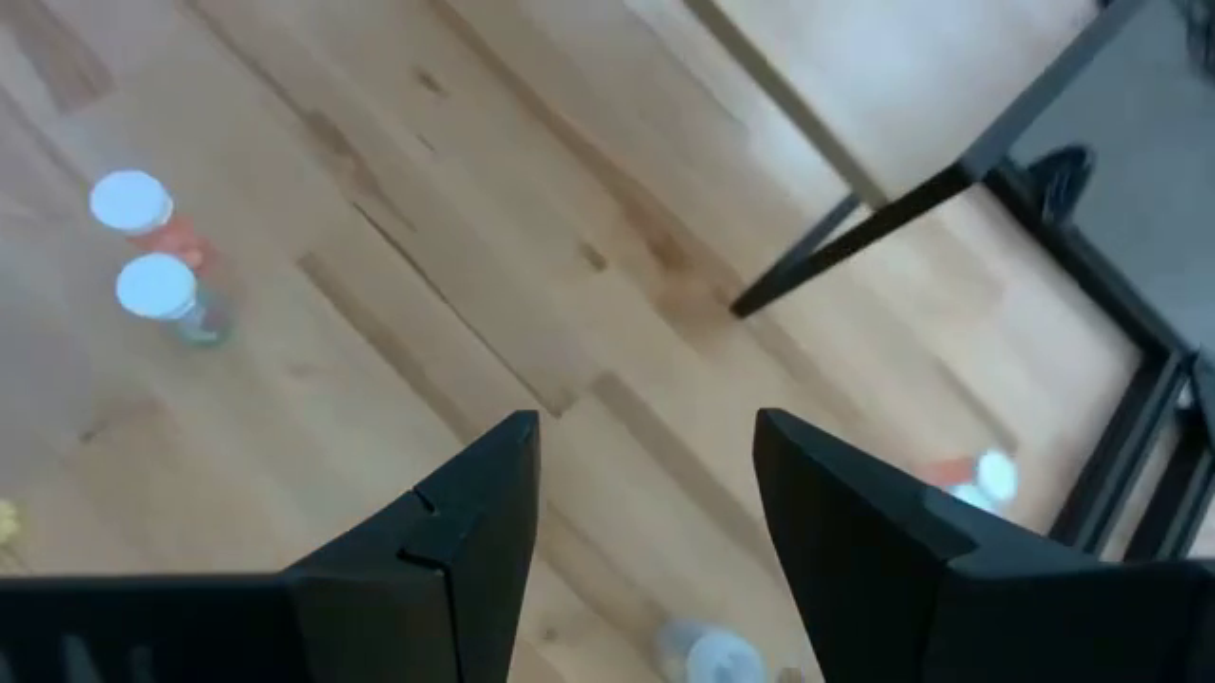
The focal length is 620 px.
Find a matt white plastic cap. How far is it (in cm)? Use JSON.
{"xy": [997, 467], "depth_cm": 32.8}
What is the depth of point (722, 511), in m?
0.345
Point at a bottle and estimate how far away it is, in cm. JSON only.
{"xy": [158, 291], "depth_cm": 24.4}
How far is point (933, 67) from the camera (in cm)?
26.9
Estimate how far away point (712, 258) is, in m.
0.385
